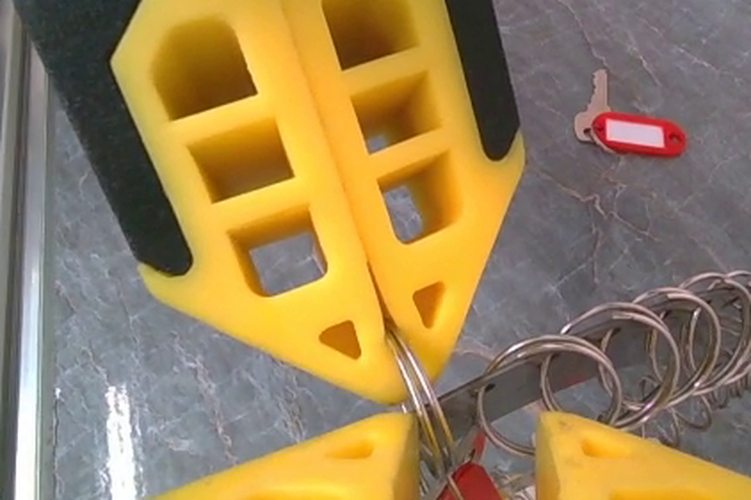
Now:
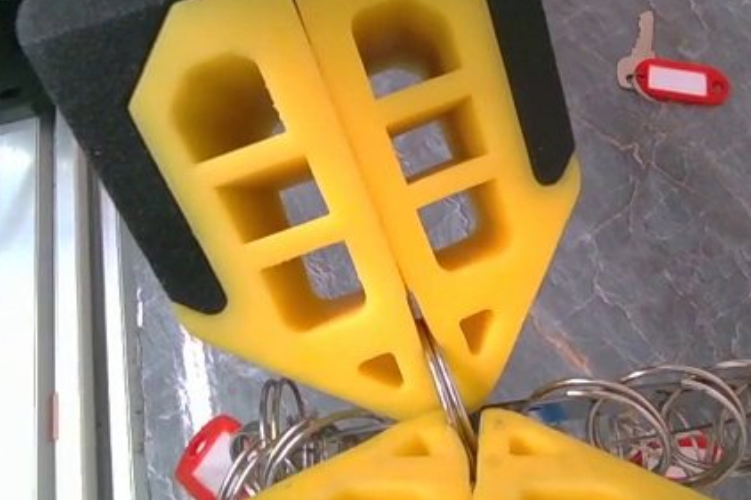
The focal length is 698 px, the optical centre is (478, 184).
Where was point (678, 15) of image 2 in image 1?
[631, 73]
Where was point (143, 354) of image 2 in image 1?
[59, 430]
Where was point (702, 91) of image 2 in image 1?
[659, 143]
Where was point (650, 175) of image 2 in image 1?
[613, 225]
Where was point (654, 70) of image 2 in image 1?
[610, 123]
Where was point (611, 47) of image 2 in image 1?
[567, 103]
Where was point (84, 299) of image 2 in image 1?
out of view
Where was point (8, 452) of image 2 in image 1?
out of view
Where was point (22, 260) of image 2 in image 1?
out of view
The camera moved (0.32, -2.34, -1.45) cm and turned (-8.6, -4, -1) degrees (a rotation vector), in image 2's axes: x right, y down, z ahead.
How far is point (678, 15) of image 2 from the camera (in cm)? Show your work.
In image 1: (631, 73)
Lens distortion: small
Without the rotation = (631, 73) rotated by (8.6, 4, 1) degrees = (693, -38)
Disparity in y = -38 - 15 = -53 px
Pixels from centre = -38 - 184 = -222 px
Depth = (focal length * move down - pixels from centre * move ahead) / disparity = (698 * (-2.34) - (-222) * (-1.45)) / (-53) = (-1633.32 - 321.9) / (-53) = -1955.22 / (-53) = 36.9 cm
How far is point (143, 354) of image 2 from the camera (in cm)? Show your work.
In image 1: (59, 430)
Lens distortion: small
Without the rotation = (59, 430) rotated by (8.6, 4, 1) degrees = (134, 304)
Disparity in y = 304 - 354 = -50 px
Pixels from centre = 304 - 184 = 120 px
Depth = (focal length * move down - pixels from centre * move ahead) / disparity = (698 * (-2.34) - 120 * (-1.45)) / (-50) = (-1633.32 - (-174)) / (-50) = -1459.32 / (-50) = 29.2 cm
